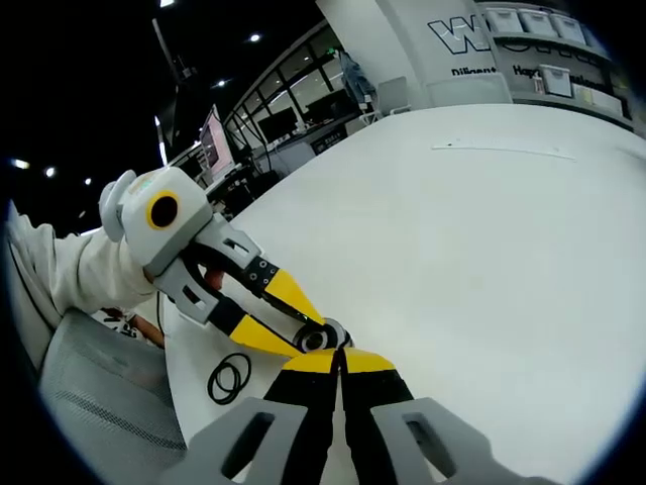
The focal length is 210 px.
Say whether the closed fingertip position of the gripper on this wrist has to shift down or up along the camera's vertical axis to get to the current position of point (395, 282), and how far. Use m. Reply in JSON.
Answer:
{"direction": "up", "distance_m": 0.034}

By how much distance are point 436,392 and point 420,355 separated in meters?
0.028

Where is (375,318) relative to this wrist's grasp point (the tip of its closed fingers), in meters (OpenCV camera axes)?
(0.028, -0.010, 0.025)

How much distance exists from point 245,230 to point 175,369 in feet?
1.024

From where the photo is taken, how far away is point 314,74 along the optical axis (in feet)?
9.494

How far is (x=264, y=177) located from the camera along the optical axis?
251.5 centimetres

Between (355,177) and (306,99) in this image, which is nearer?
(355,177)

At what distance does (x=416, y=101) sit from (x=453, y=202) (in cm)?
215.6

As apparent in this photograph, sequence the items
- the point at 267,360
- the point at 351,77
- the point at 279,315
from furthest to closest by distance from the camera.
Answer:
the point at 351,77 → the point at 279,315 → the point at 267,360

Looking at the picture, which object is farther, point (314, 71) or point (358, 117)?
point (314, 71)

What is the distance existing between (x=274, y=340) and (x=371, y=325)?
70 millimetres

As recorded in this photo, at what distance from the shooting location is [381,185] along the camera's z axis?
12.39 inches

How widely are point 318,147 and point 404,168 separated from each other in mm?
1911

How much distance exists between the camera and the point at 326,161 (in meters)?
0.591

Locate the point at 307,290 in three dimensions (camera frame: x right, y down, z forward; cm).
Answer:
(-2.5, 4.2, 20.7)

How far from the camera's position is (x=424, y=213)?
217 millimetres

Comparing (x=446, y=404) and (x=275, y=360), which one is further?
(x=275, y=360)

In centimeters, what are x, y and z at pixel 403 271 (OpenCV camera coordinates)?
(5.9, 1.9, 17.3)

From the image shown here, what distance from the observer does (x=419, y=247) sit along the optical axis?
185 millimetres

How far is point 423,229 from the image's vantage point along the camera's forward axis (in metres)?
0.199

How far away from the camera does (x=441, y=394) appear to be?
88 millimetres

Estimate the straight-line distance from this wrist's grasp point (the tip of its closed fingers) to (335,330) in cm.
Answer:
1.4

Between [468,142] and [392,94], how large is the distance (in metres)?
2.045

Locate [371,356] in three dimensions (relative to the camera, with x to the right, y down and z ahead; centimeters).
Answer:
(1.9, 5.2, 9.3)

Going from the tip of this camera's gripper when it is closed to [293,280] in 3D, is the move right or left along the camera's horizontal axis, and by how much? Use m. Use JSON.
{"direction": "left", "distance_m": 0.032}

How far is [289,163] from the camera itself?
7.374 feet

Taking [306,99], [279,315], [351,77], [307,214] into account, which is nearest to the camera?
[279,315]
